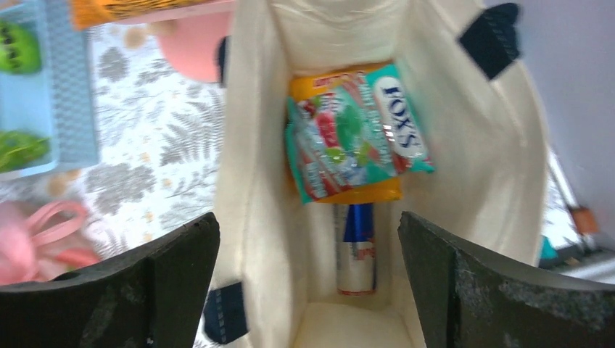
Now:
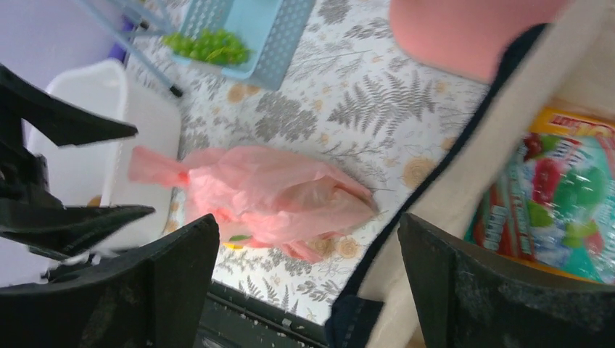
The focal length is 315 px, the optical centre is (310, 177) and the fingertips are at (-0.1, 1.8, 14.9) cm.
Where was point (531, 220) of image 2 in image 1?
[333, 161]
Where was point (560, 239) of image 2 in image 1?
[355, 163]
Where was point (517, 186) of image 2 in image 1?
[313, 143]
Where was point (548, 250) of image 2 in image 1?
[353, 175]
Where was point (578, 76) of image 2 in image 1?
[300, 51]
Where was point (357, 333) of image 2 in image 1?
[231, 317]
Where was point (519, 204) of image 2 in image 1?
[320, 154]
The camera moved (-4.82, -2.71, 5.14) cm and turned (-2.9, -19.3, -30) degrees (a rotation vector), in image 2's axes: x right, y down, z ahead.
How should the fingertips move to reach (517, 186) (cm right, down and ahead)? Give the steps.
Same point in image 1: (313, 143)
Lens distortion: small
With the camera's turn undone = (313, 143) rotated by (2.9, 19.3, 30) degrees = (442, 160)
Disparity in x = 442 - 517 = -75 px
Pixels from centre = 442 - 310 = 132 px
Depth = (focal length * move right - pixels from centre * move ahead) / disparity = (315 * (-4.82) - 132 * 5.14) / (-75) = (-1518.3 - 678.48) / (-75) = -2196.78 / (-75) = 29.3 cm
Right of the camera: about 19.5 cm
Down from the camera: about 0.9 cm
Offset = (right, down, depth) - fingertips = (19.5, 0.9, 29.3) - (-0.1, 1.8, 14.9) = (19.6, -0.9, 14.4) cm
Between the fingers? no
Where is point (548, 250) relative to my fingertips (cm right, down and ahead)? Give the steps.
Same point in image 1: (353, 175)
Lens distortion: small
With the camera's turn undone = (353, 175) rotated by (2.9, 19.3, 30) degrees = (464, 212)
Disparity in x = 464 - 548 = -84 px
Pixels from centre = 464 - 310 = 154 px
Depth = (focal length * move right - pixels from centre * move ahead) / disparity = (315 * (-4.82) - 154 * 5.14) / (-84) = (-1518.3 - 791.56) / (-84) = -2309.86 / (-84) = 27.5 cm
Right of the camera: about 21.1 cm
Down from the camera: about 6.5 cm
Offset = (right, down, depth) - fingertips = (21.1, 6.5, 27.5) - (-0.1, 1.8, 14.9) = (21.2, 4.7, 12.6) cm
Between the fingers? no
